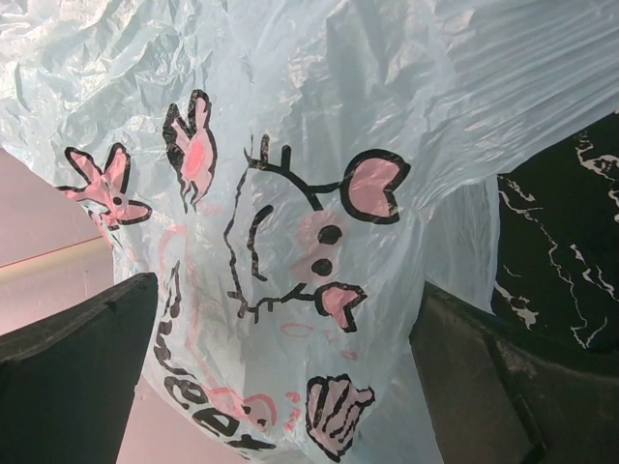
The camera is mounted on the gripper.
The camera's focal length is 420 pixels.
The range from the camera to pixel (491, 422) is 90 mm.
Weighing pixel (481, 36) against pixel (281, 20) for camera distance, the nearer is pixel (481, 36).
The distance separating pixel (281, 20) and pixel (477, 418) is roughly 107 mm.
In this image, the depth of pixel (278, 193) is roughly 115 mm.
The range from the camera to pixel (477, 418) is 96 mm.
